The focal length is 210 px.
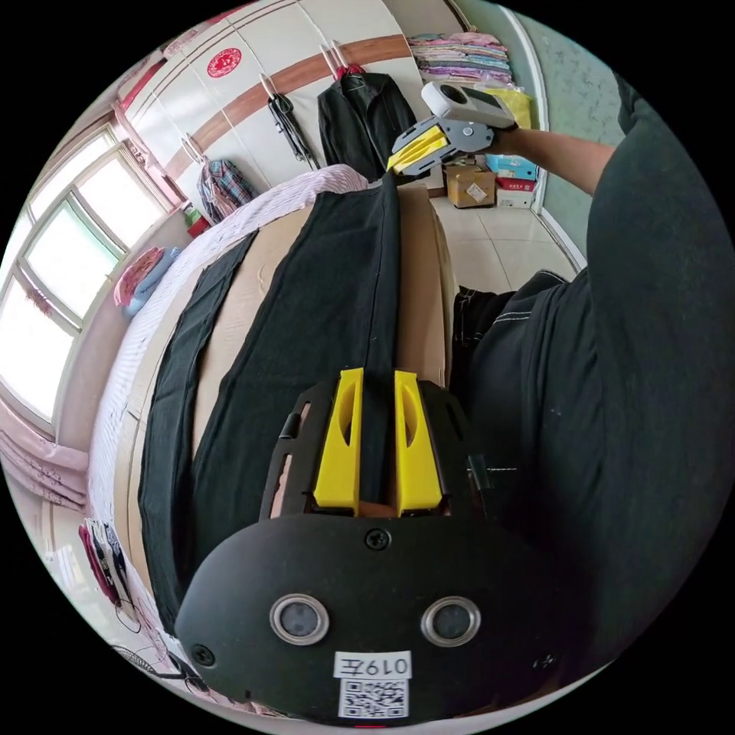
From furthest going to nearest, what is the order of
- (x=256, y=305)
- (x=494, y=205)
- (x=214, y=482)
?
(x=494, y=205) → (x=256, y=305) → (x=214, y=482)

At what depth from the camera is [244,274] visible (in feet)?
1.692

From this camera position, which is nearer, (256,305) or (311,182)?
(256,305)

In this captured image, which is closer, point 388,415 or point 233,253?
point 388,415

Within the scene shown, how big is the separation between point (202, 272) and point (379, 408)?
1.040 meters

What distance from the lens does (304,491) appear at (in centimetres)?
6.3

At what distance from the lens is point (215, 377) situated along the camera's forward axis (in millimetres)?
367

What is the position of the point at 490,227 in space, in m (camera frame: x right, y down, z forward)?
(0.991, -1.199, 1.382)

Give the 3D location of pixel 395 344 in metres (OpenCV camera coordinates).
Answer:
(0.031, -0.035, 0.271)

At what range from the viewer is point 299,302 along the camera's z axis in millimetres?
358

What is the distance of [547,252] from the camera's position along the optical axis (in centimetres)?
114.1

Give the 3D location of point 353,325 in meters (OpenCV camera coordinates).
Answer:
(-0.025, -0.066, 0.299)

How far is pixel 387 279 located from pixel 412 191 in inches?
13.48

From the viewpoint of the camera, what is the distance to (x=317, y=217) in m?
0.504

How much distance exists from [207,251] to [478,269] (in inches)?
69.40

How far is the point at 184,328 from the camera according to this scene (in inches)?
21.14

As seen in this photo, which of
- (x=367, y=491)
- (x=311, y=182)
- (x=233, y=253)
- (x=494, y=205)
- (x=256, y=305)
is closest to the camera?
(x=367, y=491)

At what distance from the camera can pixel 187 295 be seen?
27.82 inches

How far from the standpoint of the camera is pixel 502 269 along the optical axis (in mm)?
1180

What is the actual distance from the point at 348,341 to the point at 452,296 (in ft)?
0.551

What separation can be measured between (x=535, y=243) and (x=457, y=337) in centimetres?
176.2

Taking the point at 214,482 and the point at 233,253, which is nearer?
the point at 214,482

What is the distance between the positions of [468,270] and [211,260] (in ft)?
4.857
